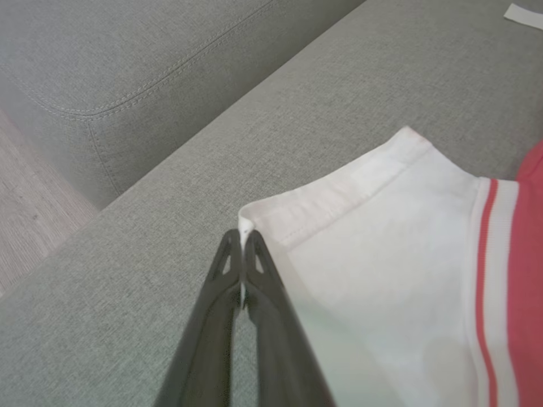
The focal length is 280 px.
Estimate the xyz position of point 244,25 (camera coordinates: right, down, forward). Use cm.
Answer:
(-3.1, -20.2, 31.5)

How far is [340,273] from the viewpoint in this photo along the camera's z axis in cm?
13.9

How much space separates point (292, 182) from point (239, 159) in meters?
0.041

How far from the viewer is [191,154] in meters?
0.197

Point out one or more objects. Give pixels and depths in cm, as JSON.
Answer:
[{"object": "white sleeve", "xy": [388, 254], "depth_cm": 14.3}]

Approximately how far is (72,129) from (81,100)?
0.029 metres

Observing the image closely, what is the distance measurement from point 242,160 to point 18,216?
650 millimetres

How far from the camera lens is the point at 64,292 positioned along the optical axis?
0.477 feet

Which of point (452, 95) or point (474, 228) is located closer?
point (474, 228)

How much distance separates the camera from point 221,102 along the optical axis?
1.051ft

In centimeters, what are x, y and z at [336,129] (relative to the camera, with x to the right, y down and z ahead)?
(4.3, -4.9, 19.1)

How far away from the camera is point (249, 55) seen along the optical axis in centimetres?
32.9

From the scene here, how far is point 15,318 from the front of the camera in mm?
141

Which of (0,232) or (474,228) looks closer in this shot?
(474,228)

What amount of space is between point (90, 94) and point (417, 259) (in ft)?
0.990

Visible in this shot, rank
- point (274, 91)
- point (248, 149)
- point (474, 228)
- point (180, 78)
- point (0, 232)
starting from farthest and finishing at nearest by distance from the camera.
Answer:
point (0, 232), point (180, 78), point (274, 91), point (248, 149), point (474, 228)

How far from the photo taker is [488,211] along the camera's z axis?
0.146 meters

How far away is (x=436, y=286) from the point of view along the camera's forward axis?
0.441 ft
